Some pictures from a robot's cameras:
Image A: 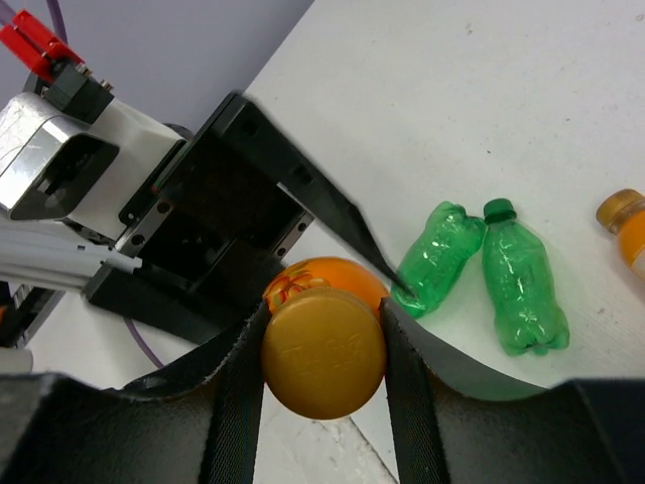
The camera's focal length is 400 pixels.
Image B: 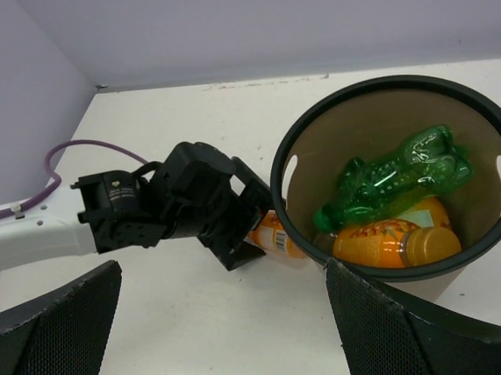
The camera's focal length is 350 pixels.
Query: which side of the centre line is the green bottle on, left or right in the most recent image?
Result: right
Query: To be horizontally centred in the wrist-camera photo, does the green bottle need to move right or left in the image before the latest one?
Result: left
